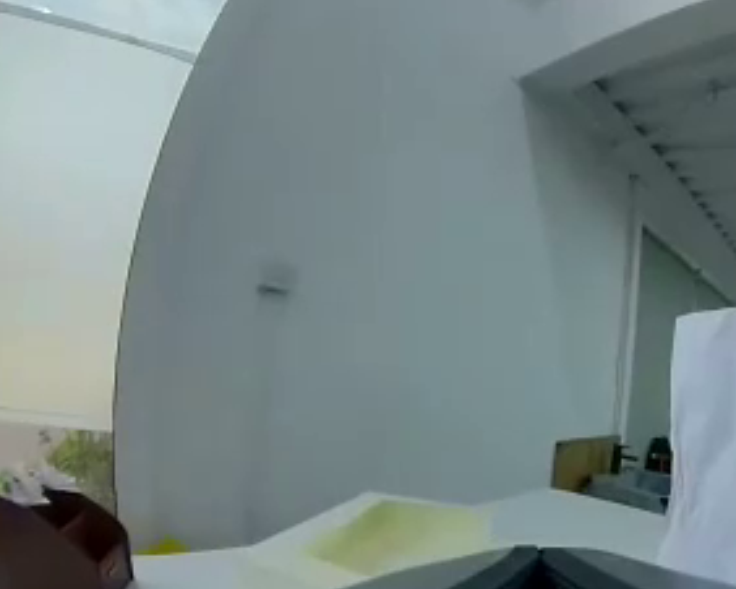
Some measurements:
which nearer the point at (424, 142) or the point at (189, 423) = The point at (189, 423).
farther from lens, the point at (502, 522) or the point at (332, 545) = The point at (502, 522).
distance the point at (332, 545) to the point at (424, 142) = 131 centimetres.
